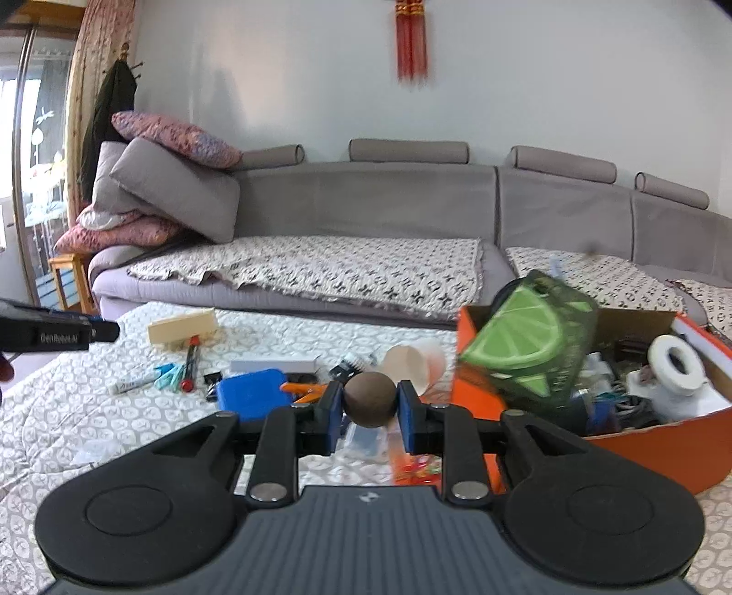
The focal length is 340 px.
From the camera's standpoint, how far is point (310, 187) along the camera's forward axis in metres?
1.20

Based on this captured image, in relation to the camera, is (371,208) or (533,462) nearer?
(533,462)

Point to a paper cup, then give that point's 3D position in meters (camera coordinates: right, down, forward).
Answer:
(412, 362), at (0.031, 0.038, 0.266)

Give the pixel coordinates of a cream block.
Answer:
(183, 327)

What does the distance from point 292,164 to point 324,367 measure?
1106mm

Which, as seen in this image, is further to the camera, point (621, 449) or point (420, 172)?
point (420, 172)

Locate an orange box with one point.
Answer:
(686, 440)

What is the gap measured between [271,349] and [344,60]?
1.23 meters

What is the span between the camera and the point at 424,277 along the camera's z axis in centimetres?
68.5

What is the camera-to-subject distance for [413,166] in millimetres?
1109

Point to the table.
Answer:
(69,412)

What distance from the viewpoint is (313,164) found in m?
1.19

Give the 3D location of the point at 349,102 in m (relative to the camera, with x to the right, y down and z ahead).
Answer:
(-0.089, -0.797, 1.114)

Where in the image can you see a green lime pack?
(531,348)

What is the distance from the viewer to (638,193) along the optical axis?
0.97 meters

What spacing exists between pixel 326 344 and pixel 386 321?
0.33 meters

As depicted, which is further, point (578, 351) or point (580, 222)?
point (580, 222)

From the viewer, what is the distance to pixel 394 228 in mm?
1187

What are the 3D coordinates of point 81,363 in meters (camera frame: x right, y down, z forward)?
(-0.348, 0.059, 0.292)

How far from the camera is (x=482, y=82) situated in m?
1.00

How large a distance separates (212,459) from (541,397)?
0.403ft

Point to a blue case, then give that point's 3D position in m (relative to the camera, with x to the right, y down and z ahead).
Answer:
[252,394], at (-0.088, 0.059, 0.234)

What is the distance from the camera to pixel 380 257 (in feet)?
2.79
